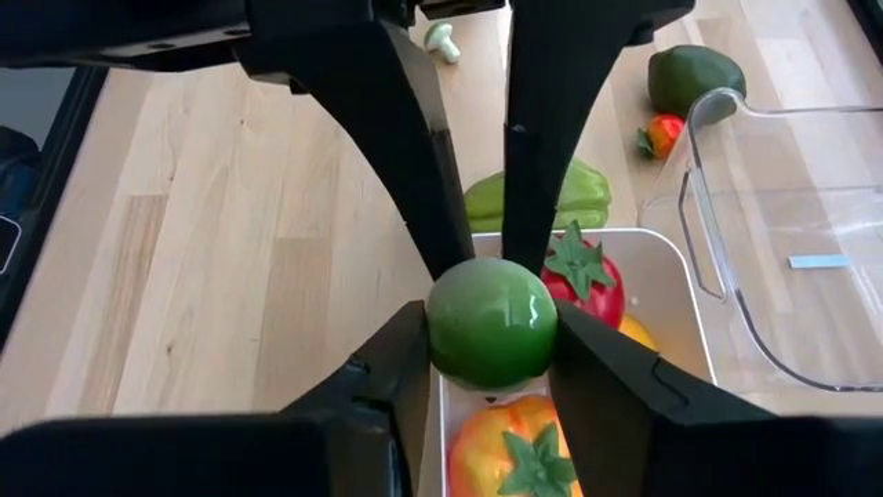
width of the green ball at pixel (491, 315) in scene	2.7 cm.
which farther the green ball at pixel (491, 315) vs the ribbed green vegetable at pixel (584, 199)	The ribbed green vegetable.
